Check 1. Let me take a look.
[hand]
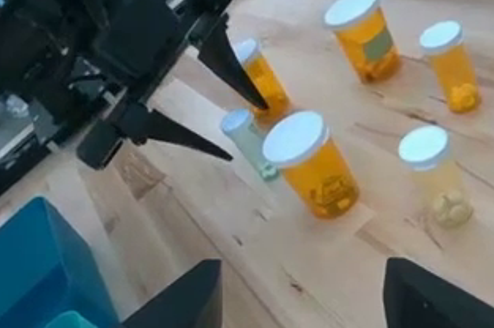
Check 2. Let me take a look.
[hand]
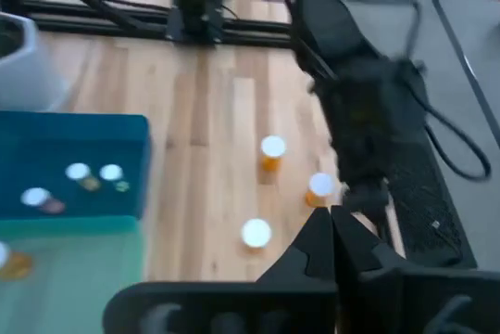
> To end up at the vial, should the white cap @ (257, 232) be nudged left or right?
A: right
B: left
B
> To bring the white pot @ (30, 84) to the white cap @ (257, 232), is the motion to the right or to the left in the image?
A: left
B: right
B
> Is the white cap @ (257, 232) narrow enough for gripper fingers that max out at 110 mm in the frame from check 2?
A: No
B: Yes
B
